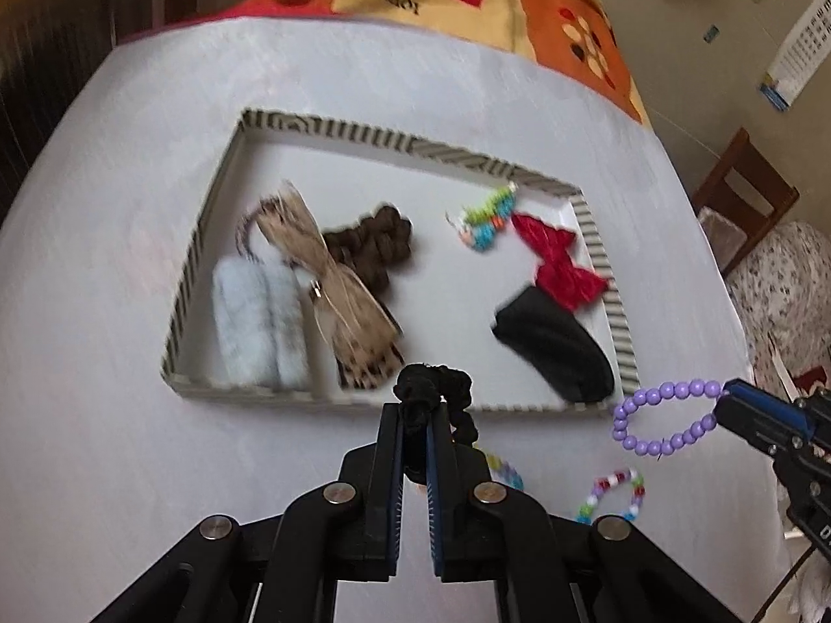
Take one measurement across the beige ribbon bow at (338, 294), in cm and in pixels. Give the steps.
Real size ~ 13.6 cm
Edges: (279, 192), (386, 377)
Apparent size = sqrt((386 - 279)**2 + (377 - 192)**2) = 214 px
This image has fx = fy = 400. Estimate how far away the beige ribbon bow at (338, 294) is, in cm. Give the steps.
Distance from the camera = focal length * real size / apparent size = 400 * 13.6 / 214 = 25.4 cm
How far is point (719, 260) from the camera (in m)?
0.951
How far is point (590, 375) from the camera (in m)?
0.265
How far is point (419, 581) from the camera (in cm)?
20.2
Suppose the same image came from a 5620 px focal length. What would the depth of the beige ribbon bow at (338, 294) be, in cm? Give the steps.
Distance from the camera = focal length * real size / apparent size = 5620 * 13.6 / 214 = 357.2 cm
